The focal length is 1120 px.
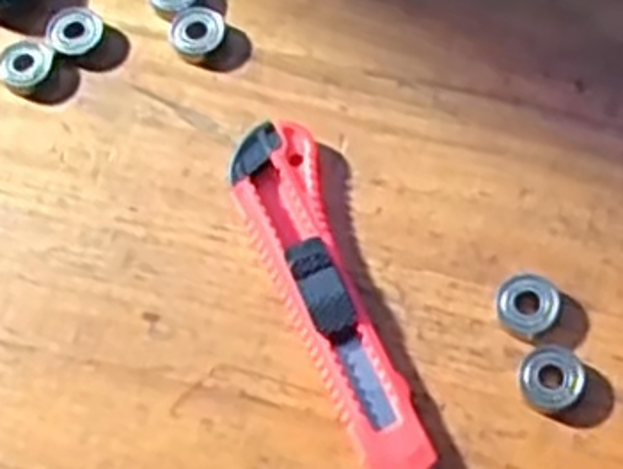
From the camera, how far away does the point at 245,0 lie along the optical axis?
0.453m

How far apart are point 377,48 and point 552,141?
79 millimetres

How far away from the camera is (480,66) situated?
421mm

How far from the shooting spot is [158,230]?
0.410 m

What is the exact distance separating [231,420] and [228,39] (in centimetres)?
15.4

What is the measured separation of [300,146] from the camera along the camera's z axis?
1.344 feet

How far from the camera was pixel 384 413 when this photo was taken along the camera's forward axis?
362mm

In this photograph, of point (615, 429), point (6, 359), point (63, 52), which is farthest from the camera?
point (63, 52)

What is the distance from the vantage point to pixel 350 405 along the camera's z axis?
362 millimetres

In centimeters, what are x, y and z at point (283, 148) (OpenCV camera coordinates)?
(-1.0, -3.1, 40.9)

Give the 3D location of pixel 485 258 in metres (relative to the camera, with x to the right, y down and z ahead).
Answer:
(0.061, 0.008, 0.388)

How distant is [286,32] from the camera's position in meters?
0.443

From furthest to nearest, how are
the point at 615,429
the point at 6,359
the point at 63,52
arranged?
the point at 63,52
the point at 6,359
the point at 615,429

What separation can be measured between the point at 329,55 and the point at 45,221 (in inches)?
4.85

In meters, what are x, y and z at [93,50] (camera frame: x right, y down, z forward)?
(-0.085, -0.072, 0.448)

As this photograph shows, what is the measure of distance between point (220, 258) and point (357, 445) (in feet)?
0.286

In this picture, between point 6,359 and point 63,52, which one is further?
point 63,52

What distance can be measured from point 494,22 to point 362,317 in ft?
0.446

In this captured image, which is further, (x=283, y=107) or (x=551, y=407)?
(x=283, y=107)

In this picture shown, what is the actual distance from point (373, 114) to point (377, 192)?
0.034m

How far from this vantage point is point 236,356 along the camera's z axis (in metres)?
0.385

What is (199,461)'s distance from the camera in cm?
37.0
